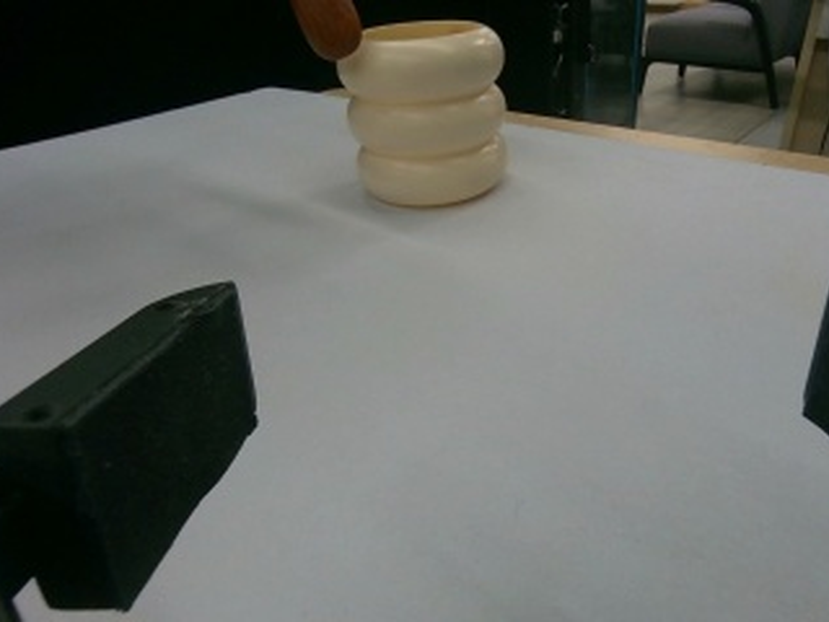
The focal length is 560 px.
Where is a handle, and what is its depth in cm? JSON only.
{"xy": [325, 27], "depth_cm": 29.7}
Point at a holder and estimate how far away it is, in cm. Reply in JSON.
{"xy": [428, 115], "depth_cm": 33.2}
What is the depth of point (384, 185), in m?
0.361
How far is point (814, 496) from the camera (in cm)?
16.7
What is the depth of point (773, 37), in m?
2.947
